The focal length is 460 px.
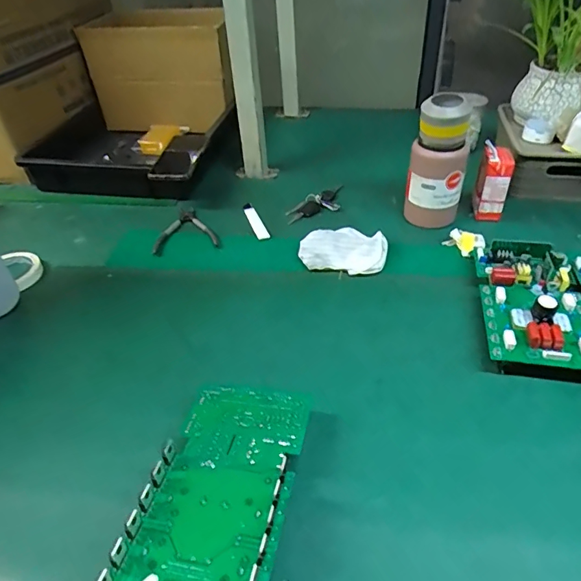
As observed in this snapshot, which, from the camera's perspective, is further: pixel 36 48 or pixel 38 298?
pixel 36 48

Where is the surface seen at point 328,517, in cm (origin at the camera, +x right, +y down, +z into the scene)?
(3.5, 20.9, 42.1)

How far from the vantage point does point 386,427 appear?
1.609 ft

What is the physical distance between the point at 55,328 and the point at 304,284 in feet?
1.154

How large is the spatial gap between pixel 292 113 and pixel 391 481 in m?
0.973

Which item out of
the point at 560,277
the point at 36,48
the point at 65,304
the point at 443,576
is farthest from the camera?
the point at 36,48

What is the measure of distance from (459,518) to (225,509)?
0.692 ft

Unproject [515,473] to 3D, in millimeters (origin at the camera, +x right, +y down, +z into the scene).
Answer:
(220, 179, 447)

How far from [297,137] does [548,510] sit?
0.912 m

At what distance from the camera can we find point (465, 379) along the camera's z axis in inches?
21.18

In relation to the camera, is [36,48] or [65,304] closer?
[65,304]

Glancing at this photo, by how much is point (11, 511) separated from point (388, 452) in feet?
1.259

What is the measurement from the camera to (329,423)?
19.40 inches

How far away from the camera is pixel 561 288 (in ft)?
1.935

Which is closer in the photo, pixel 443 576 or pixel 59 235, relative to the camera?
pixel 443 576

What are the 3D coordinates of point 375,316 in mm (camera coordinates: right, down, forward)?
(116, 35, 624)

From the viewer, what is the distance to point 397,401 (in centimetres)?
51.9

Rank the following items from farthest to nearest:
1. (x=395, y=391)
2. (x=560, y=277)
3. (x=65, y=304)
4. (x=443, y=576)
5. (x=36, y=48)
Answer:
(x=36, y=48), (x=65, y=304), (x=560, y=277), (x=395, y=391), (x=443, y=576)

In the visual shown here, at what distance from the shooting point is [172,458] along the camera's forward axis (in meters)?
0.424

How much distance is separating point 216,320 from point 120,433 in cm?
18.5

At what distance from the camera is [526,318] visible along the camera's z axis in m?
0.560

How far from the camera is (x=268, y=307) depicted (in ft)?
2.100

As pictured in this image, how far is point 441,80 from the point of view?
84.97 inches
